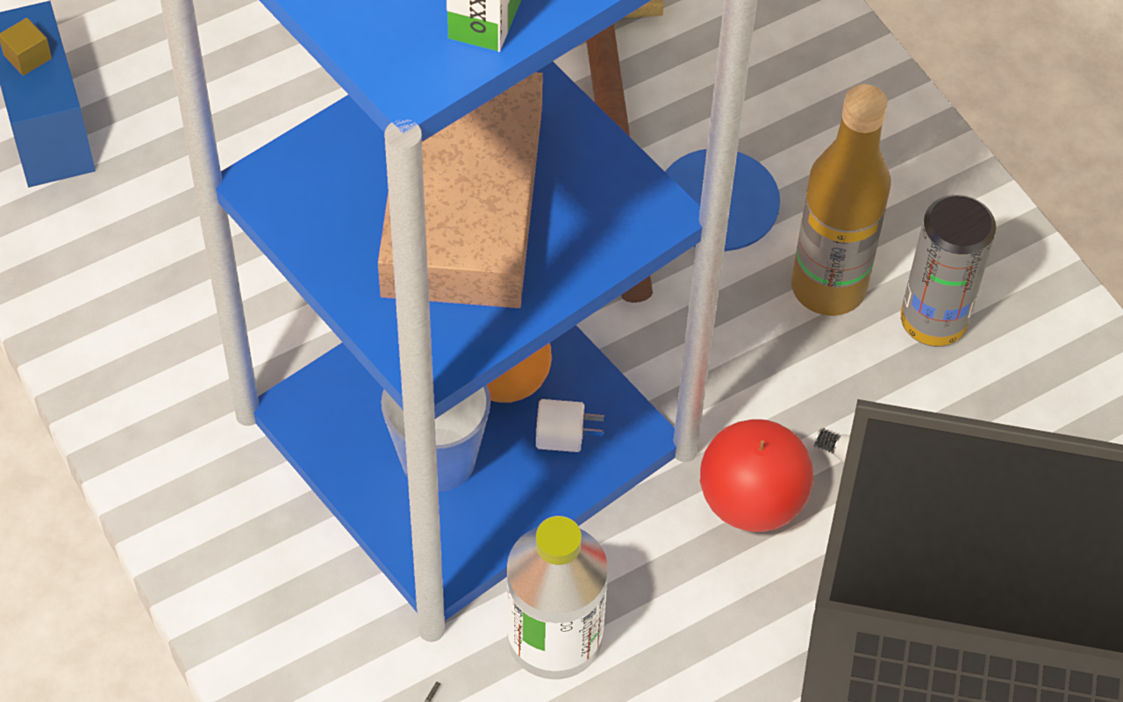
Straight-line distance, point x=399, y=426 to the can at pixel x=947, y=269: 0.4 m.
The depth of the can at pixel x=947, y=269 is 1.8 m.
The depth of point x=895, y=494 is 1.7 m.
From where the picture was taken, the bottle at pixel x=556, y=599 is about 1.6 m away.
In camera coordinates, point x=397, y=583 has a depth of 1.8 m.
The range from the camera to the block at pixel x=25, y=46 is 1.9 m.
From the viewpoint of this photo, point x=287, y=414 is 1.8 m away.
